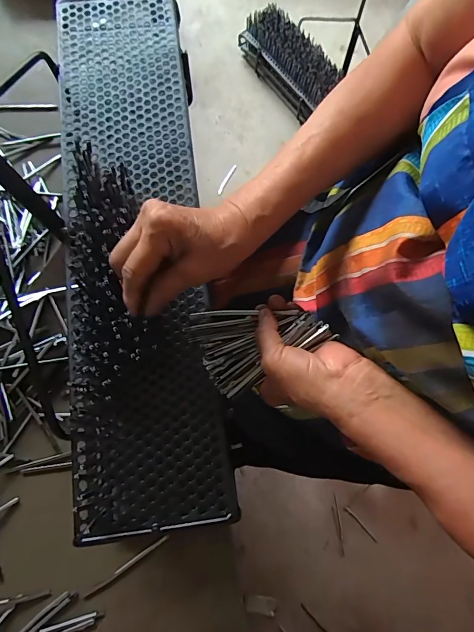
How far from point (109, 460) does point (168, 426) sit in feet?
0.20

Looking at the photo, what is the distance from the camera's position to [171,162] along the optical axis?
42.9cm

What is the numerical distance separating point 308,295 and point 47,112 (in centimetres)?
45.7

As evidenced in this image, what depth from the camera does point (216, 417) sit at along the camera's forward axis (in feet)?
1.20

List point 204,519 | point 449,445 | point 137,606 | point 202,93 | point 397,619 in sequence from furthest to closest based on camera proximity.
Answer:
point 202,93 > point 397,619 > point 137,606 > point 204,519 > point 449,445

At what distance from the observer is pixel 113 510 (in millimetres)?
346

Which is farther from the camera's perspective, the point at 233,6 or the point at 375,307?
the point at 233,6

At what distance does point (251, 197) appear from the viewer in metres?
0.32

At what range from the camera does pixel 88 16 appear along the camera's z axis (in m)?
0.48

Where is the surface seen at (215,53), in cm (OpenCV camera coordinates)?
(-6.9, -84.6, 123.3)

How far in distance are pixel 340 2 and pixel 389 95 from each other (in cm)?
125.8

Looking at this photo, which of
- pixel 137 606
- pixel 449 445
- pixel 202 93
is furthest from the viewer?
pixel 202 93

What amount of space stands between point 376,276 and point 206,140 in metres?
0.99

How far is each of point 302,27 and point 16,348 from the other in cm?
114.2

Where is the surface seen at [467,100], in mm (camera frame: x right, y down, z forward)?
(130, -121, 212)

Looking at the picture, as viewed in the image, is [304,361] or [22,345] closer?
[304,361]

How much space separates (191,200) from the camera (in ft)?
1.39

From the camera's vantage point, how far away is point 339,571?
0.84 m

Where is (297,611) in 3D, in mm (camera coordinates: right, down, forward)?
(132, 646, 828)

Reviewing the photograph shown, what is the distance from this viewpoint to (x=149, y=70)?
454mm

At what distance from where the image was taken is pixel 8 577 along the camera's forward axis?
1.363ft

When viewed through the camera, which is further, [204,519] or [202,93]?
[202,93]

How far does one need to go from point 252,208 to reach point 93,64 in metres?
0.31
